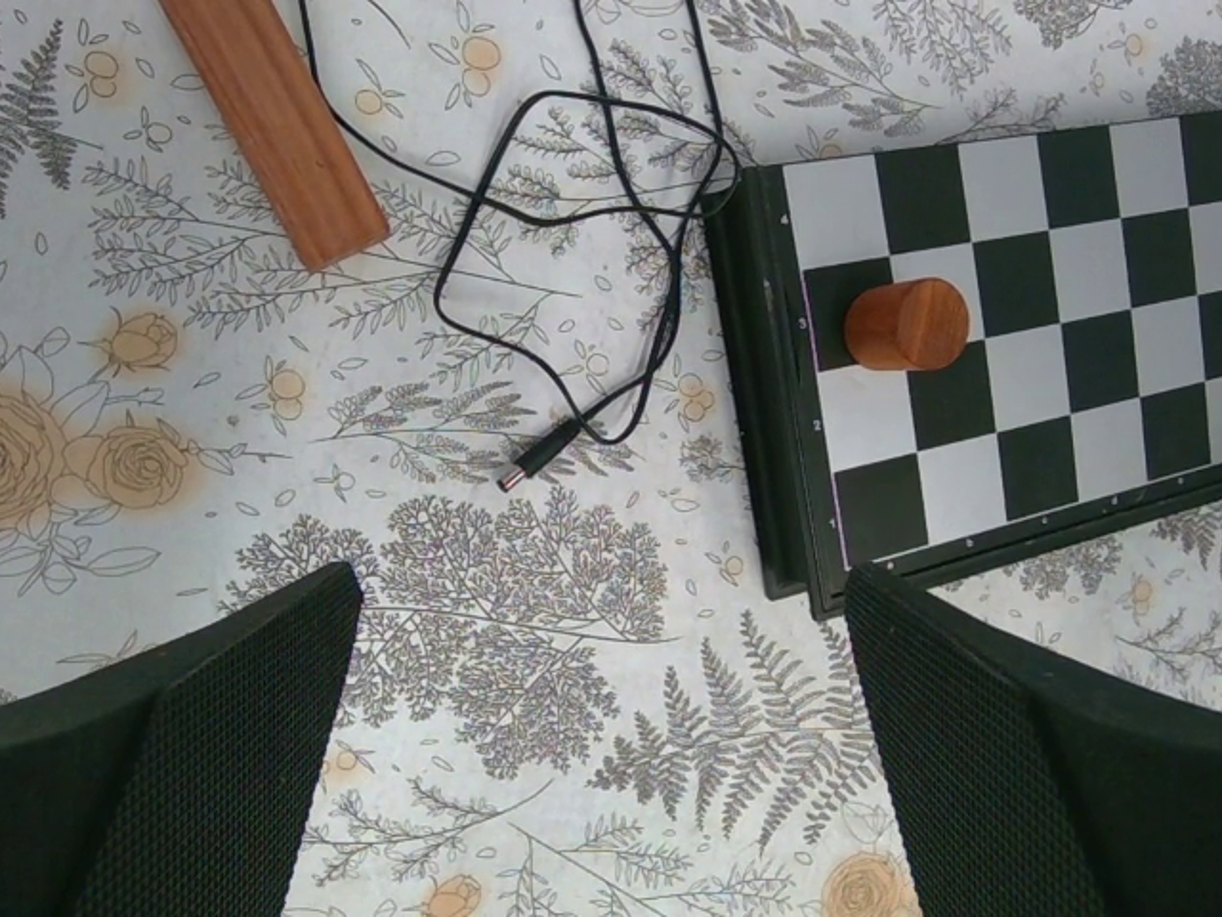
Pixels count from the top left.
What does the wooden cylinder at (x=907, y=316) measure across in centimetres? Leave out the unit. -> 2.8
What's the z-distance of the wooden cylinder at (x=907, y=316) from the camera in centimetres? Leave out the unit. -> 25.8
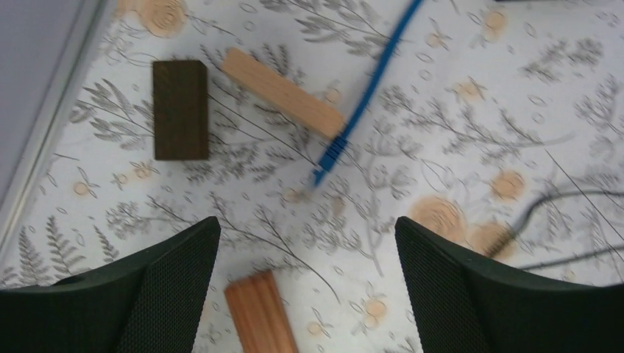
What does the light wooden block at (x=260, y=80) measure across in centimetres? Leave out the unit. -> 1.7
What's the z-distance of the dark wooden block at (x=180, y=75) from the camera in centimetres? Leave out the unit. -> 18.7
